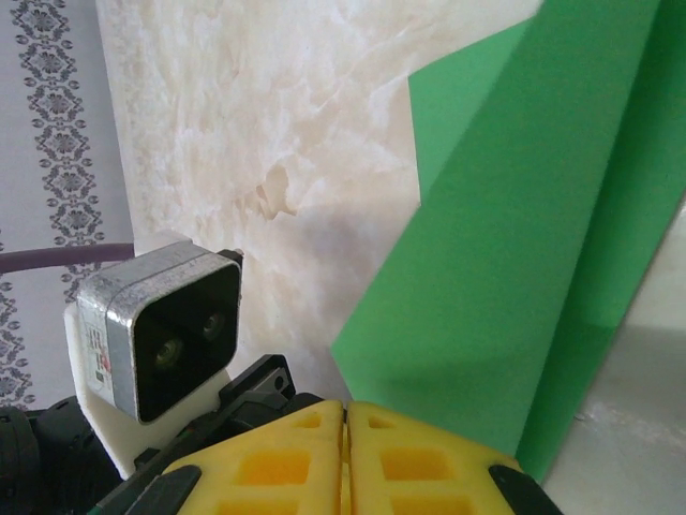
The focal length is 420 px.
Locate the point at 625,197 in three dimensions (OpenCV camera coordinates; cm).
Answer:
(5.9, -1.3, 8.7)

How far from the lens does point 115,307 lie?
0.344 ft

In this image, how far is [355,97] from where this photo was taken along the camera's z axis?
6.12 inches

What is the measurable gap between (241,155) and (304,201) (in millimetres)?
78

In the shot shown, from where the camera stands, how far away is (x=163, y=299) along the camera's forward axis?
109mm

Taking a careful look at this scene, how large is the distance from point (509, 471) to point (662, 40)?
8.2cm

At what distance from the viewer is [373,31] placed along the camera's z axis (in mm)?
142

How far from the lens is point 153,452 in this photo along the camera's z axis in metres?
0.142

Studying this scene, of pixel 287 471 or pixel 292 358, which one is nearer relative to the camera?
pixel 287 471

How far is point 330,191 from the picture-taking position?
0.588 ft

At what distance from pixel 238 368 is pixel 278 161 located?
0.582 ft

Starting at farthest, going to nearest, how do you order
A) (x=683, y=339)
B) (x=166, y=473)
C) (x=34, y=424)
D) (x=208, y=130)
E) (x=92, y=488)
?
(x=208, y=130)
(x=34, y=424)
(x=92, y=488)
(x=683, y=339)
(x=166, y=473)

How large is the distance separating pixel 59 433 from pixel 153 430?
0.266ft

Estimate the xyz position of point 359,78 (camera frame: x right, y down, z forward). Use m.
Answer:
(0.006, -0.066, 0.152)

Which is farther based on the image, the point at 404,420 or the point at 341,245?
the point at 341,245

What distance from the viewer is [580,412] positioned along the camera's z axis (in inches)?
4.07

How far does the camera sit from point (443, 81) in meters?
0.121

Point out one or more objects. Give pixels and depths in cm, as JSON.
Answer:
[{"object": "green layers", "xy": [515, 236], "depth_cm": 9.9}]
